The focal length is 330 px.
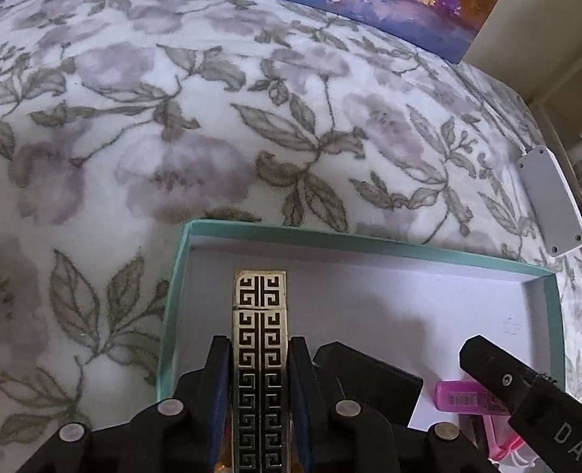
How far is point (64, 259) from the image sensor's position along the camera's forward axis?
135 millimetres

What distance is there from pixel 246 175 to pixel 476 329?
182 millimetres

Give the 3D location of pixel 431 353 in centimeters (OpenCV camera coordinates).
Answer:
(8.6, 6.8, 17.5)

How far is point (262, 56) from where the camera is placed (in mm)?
230

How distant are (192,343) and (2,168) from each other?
15.8 cm

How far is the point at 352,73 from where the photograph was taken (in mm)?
250

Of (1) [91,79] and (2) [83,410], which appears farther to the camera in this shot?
(1) [91,79]

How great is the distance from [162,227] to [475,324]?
0.680 feet

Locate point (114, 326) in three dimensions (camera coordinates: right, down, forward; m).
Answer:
(-0.082, 0.042, 0.132)

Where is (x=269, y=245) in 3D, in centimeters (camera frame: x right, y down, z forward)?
(-1.0, 0.4, 15.6)

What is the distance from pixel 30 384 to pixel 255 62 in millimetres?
251

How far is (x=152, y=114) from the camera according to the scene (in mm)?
180

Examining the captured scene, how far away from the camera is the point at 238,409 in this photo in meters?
0.097

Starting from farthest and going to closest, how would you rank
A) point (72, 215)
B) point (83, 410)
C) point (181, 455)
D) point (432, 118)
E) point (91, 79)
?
1. point (432, 118)
2. point (91, 79)
3. point (72, 215)
4. point (83, 410)
5. point (181, 455)

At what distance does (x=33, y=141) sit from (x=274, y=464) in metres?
0.213

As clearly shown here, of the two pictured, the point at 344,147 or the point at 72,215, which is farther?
the point at 344,147

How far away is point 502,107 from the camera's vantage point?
35.3 centimetres

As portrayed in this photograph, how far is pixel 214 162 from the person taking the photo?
0.178 m

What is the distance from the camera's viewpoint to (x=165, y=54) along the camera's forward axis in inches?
7.68

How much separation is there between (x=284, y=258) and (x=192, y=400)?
96 mm

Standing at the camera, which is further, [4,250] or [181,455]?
[4,250]

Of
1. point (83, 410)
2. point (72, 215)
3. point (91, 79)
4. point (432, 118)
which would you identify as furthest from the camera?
point (432, 118)

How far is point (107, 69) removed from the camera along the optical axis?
0.178 meters
